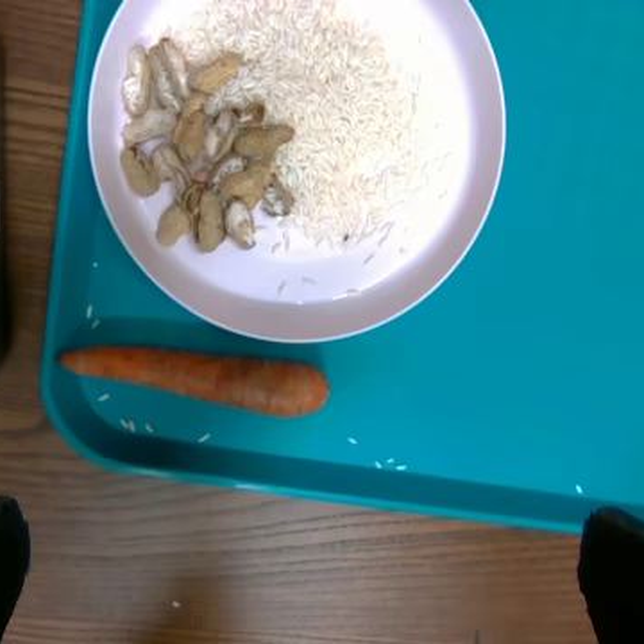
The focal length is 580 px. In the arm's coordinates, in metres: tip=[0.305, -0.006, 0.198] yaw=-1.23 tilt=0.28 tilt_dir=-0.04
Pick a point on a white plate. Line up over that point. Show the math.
White plate: pixel (310, 294)
Where the gripper would land: (262, 317)
Gap right in the image ≈ 0.024 m
Gap up in the image ≈ 0.011 m
Image right, in the arm's axes = (cos(yaw), sin(yaw)) = (cos(-1.23), sin(-1.23)) = (0.334, -0.942)
Image up, in the arm's axes = (-sin(yaw), cos(yaw)) = (0.942, 0.334)
Move = gap right · image right + gap up · image up = 0.024 · (0.334, -0.942) + 0.011 · (0.942, 0.334) = (0.018, -0.019) m
Goal = tip + move = (0.305, -0.006) + (0.018, -0.019) = (0.323, -0.025) m
Length of the move = √(0.018² + (-0.019)²) = 0.026 m
Already lined up (within 0.02 m)? 0.026 ≥ 0.02, so no
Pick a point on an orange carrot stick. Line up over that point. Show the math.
Orange carrot stick: pixel (274, 387)
Where the gripper would land: (262, 317)
Gap right in the image ≈ 0.005 m
Gap up in the image ≈ -0.029 m
Image right, in the arm's axes = (cos(yaw), sin(yaw)) = (cos(-1.23), sin(-1.23)) = (0.334, -0.942)
Image up, in the arm's axes = (-sin(yaw), cos(yaw)) = (0.942, 0.334)
Move = gap right · image right + gap up · image up = 0.005 · (0.334, -0.942) + (-0.029) · (0.942, 0.334) = (-0.026, -0.014) m
Goal = tip + move = (0.305, -0.006) + (-0.026, -0.014) = (0.279, -0.020) m
Length of the move = √((-0.026)² + (-0.014)²) = 0.030 m
Already lined up (within 0.02 m)? 0.030 ≥ 0.02, so no
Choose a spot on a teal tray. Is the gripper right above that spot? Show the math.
Teal tray: pixel (600, 374)
Where the gripper would land: (262, 317)
Gap right in the image ≈ 0.186 m
Gap up in the image ≈ -0.036 m
Image right, in the arm's axes = (cos(yaw), sin(yaw)) = (cos(-1.23), sin(-1.23)) = (0.334, -0.942)
Image up, in the arm's axes = (-sin(yaw), cos(yaw)) = (0.942, 0.334)
Move = gap right · image right + gap up · image up = 0.186 · (0.334, -0.942) + (-0.036) · (0.942, 0.334) = (0.028, -0.187) m
Goal = tip + move = (0.305, -0.006) + (0.028, -0.187) = (0.333, -0.193) m
Length of the move = √(0.028² + (-0.187)²) = 0.189 m
Lined up (within 0.02 m)? 0.189 ≥ 0.02, so no
